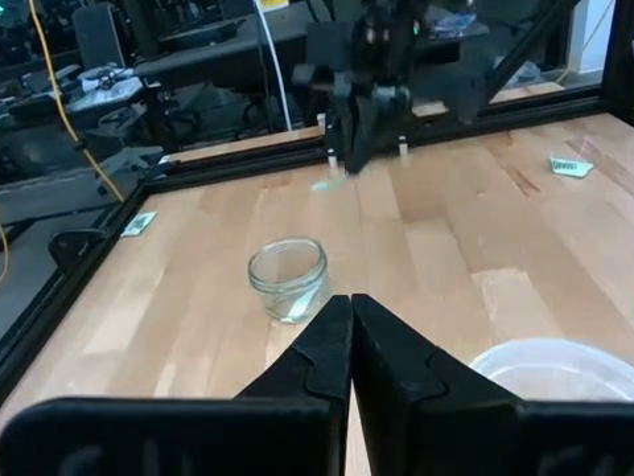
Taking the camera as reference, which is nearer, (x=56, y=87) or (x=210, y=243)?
(x=210, y=243)

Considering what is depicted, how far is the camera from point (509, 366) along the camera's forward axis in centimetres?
25.7

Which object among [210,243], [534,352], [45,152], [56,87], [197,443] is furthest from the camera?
[45,152]

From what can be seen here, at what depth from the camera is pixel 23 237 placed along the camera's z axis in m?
2.83

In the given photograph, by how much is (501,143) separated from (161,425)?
0.65 metres

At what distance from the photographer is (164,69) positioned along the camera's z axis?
97.9 centimetres

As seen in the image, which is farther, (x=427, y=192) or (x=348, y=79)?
(x=427, y=192)

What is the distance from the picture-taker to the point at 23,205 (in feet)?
10.68

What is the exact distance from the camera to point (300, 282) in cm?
36.4

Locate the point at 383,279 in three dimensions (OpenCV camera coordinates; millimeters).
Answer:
(64, 40, 413)

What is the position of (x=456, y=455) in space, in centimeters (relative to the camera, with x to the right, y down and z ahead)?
(1.6, 2.5, 4.9)

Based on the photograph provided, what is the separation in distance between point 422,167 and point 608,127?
258 millimetres

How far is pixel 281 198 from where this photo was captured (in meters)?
0.60

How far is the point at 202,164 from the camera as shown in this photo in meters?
0.72

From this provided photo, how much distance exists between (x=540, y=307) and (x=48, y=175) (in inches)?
155.85

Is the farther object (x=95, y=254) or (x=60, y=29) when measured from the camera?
(x=60, y=29)

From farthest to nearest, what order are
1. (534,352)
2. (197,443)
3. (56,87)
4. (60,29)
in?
(60,29) > (56,87) > (534,352) > (197,443)

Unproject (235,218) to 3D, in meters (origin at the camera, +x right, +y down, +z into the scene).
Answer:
(-0.109, -0.026, 0.574)

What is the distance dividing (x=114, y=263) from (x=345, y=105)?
1.154 feet

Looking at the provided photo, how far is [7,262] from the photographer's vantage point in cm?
257.7

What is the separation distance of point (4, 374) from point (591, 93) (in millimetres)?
820

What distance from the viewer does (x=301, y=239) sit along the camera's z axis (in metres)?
0.41

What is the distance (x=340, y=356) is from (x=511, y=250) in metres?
0.39
